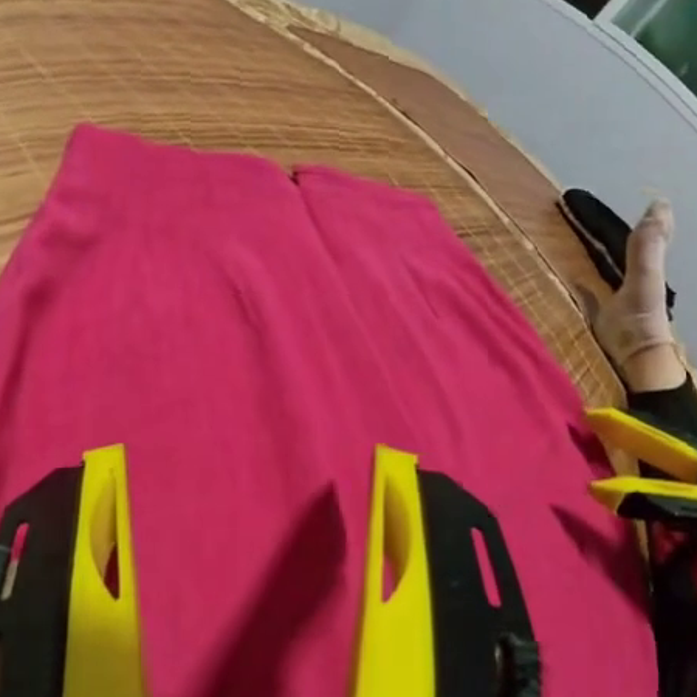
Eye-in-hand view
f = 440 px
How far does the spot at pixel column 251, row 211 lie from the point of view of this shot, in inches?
Its depth is about 18 in.

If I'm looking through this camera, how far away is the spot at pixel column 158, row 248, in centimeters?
Somewhere near 37 cm.

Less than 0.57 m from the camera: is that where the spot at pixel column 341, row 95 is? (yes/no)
No

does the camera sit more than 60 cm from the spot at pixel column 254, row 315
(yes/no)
No

